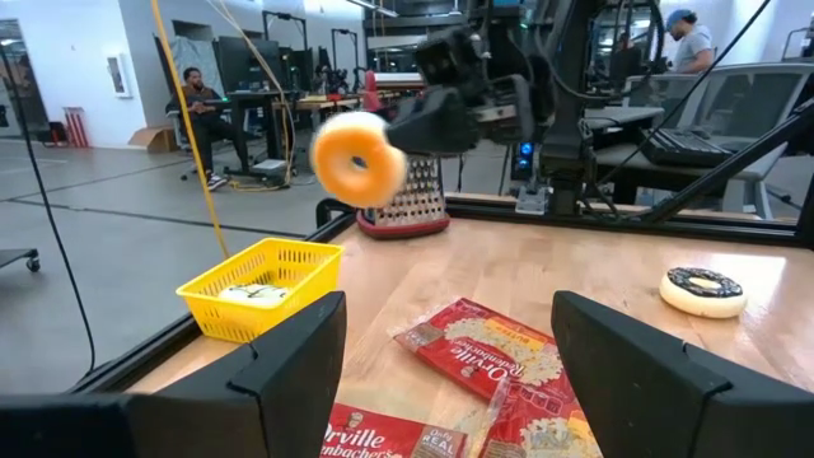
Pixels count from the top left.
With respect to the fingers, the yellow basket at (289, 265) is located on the left.
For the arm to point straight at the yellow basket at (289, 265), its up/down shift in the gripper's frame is 16 cm down.
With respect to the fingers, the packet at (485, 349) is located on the right.
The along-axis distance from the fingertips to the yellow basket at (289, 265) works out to 37 cm.
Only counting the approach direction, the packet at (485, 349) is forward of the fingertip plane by 22 cm.
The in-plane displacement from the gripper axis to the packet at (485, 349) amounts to 6 cm right and 17 cm down.
